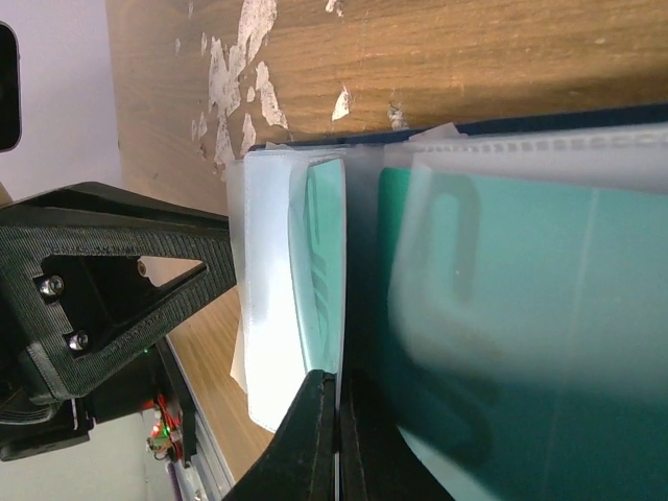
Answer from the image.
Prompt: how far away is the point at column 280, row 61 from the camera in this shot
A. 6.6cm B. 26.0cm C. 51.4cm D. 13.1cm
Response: D. 13.1cm

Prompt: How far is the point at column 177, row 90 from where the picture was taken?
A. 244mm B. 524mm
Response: A. 244mm

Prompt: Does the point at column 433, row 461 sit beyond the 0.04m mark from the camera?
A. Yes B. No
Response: A. Yes

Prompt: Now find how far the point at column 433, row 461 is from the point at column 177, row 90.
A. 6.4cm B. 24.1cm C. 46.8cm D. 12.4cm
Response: B. 24.1cm

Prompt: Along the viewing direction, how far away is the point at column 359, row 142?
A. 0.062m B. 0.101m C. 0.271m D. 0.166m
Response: B. 0.101m

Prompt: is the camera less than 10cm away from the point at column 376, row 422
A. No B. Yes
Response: B. Yes

